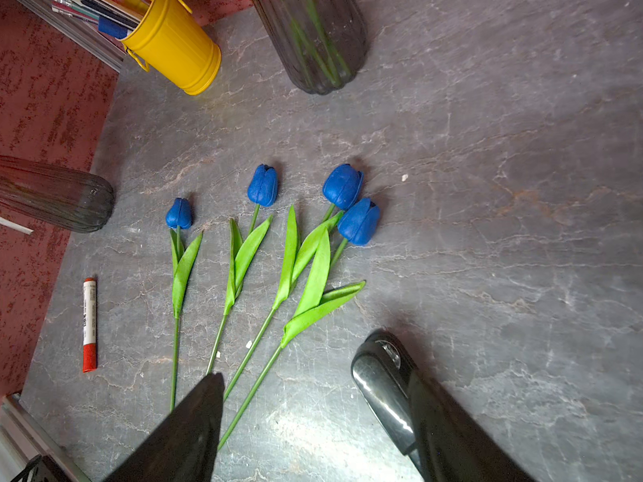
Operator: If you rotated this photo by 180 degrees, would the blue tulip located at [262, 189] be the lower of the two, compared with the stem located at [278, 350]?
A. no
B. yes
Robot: B
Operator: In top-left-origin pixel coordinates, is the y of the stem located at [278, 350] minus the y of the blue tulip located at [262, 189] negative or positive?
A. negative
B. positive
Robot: B
